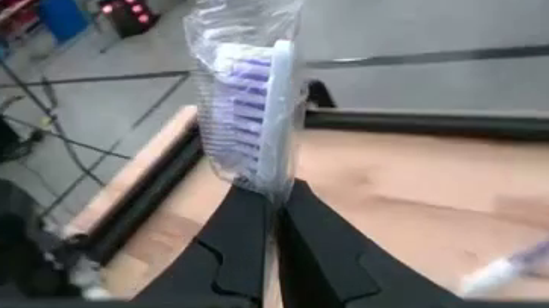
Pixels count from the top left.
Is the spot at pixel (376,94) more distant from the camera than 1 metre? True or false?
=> true
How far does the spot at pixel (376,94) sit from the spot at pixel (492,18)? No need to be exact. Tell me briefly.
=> Roughly 0.7 metres in a straight line.
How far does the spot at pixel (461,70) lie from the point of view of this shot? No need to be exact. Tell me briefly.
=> It's roughly 2.2 metres from the lens.
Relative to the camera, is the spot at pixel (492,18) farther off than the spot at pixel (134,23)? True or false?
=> false
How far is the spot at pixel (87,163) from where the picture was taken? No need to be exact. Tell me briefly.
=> It's 3.2 metres away.
